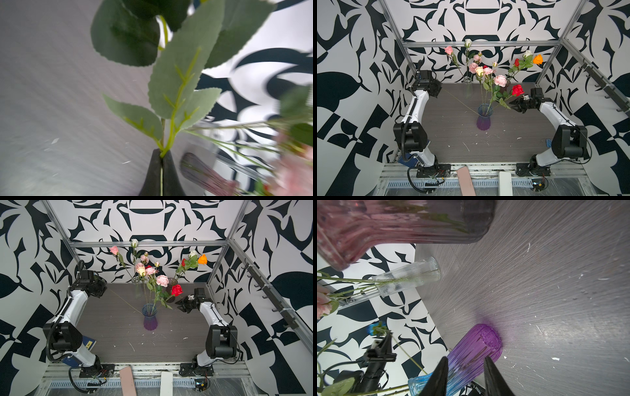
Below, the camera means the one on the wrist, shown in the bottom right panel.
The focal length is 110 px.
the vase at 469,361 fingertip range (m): 0.19
